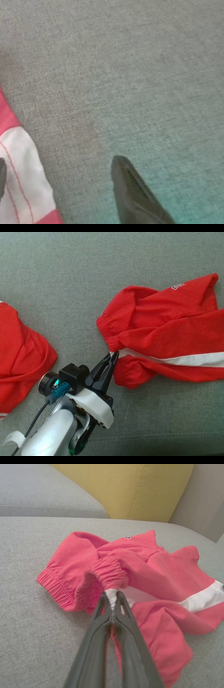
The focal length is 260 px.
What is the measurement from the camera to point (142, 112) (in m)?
0.131

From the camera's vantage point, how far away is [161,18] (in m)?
0.177

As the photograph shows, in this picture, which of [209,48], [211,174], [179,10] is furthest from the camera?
[179,10]

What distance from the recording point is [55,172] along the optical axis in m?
0.109

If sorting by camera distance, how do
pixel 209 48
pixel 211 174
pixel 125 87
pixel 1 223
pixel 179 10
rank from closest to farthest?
1. pixel 1 223
2. pixel 211 174
3. pixel 125 87
4. pixel 209 48
5. pixel 179 10

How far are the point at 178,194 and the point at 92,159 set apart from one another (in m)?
0.038

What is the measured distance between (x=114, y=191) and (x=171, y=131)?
46 mm

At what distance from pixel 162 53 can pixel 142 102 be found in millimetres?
37

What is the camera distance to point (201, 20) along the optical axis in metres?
0.176

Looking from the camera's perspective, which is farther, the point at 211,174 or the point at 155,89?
the point at 155,89

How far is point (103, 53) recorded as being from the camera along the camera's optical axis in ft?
0.506

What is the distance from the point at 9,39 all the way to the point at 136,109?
3.59 inches

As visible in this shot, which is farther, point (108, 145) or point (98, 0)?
point (98, 0)

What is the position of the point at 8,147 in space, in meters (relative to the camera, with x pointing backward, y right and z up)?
(-0.107, -0.044, -0.015)

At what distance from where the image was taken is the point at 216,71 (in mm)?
150

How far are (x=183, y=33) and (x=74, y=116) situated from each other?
3.34 inches

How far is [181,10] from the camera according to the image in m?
0.183

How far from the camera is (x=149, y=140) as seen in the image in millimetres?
122

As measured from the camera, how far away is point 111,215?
0.334ft

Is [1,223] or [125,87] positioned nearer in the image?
[1,223]

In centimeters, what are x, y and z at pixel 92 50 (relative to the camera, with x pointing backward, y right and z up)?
(-15.6, -1.2, 3.5)

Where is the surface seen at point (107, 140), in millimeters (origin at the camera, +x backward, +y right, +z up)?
(-120, -2, -13)

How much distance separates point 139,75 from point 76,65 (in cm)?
3.4
